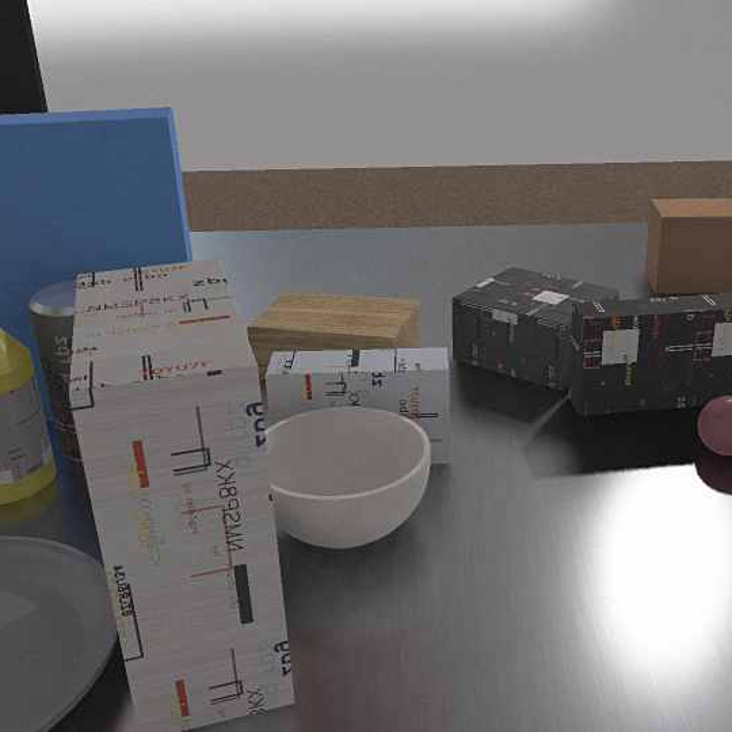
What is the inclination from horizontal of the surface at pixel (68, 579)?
29°

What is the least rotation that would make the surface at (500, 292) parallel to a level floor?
0°

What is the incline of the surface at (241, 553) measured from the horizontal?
90°

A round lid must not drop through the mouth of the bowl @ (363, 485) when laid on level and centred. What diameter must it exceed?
10.7 centimetres

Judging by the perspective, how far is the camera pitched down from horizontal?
25°

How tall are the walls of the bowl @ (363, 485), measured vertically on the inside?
4.9 centimetres

